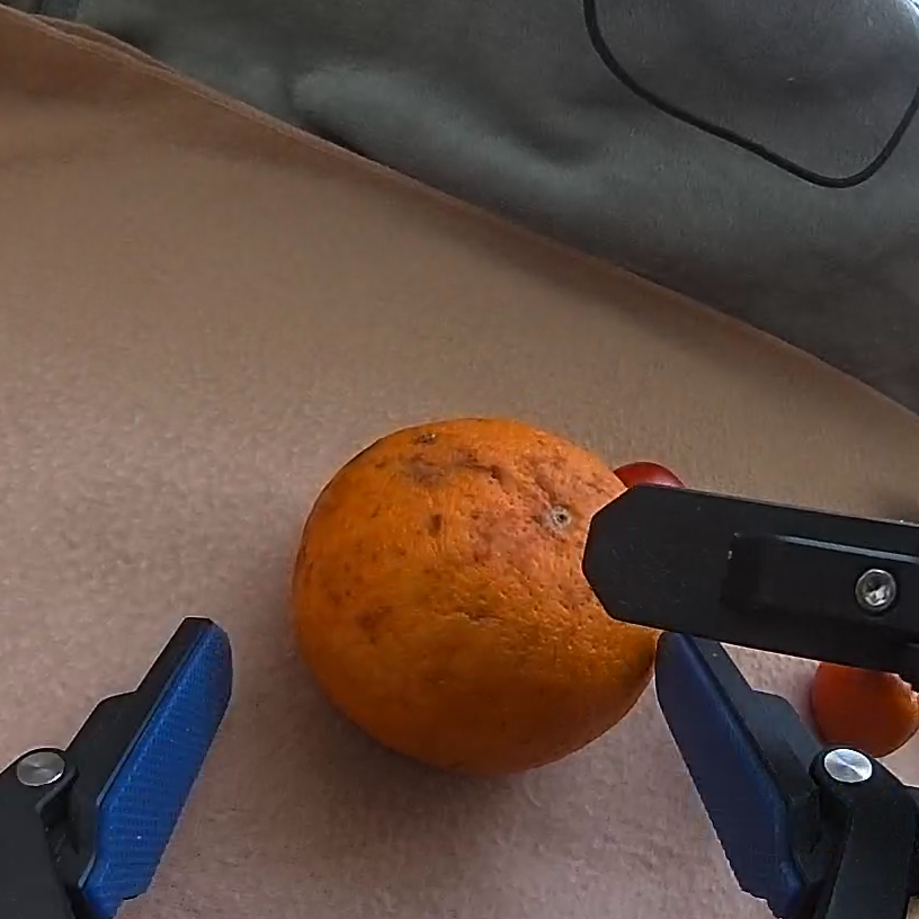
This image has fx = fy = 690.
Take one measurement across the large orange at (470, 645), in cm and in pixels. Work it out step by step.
Physical size ≈ 6.3 cm
Edge pixels: (457, 772), (494, 419)
Size in the image = sqrt((494 - 457)^2 + (772 - 419)^2) = 355 px
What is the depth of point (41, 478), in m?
0.128
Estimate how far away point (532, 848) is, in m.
0.124
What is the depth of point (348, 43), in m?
0.227
